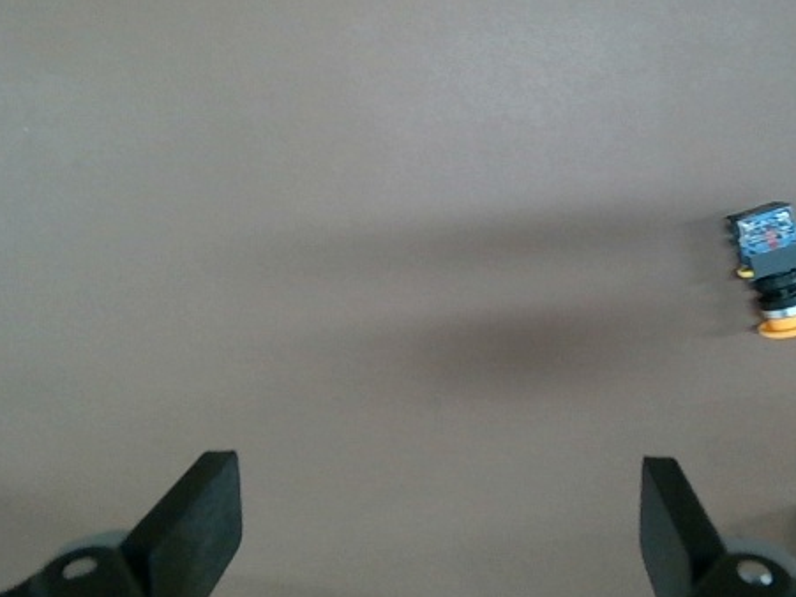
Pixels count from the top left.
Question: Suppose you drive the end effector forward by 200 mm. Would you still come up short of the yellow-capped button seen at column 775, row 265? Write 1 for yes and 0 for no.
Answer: 1

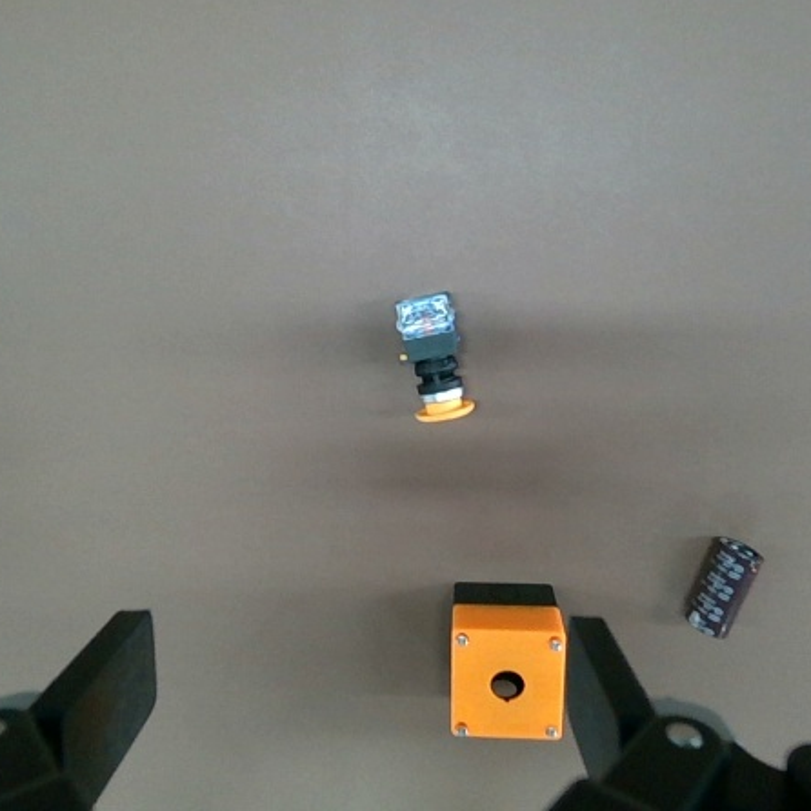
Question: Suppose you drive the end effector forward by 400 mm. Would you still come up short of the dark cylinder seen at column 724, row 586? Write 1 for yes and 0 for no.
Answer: 0

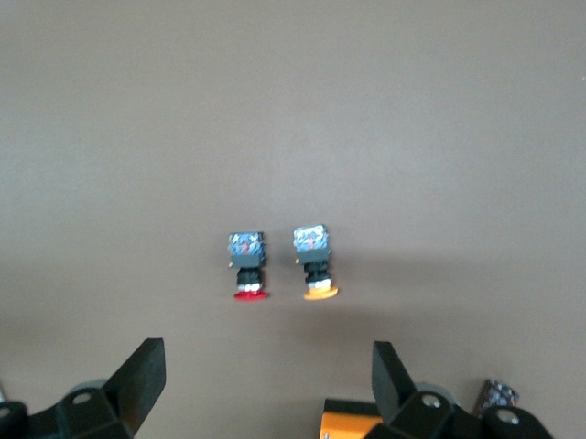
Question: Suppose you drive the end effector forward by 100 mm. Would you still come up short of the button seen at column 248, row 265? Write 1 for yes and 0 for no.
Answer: 1

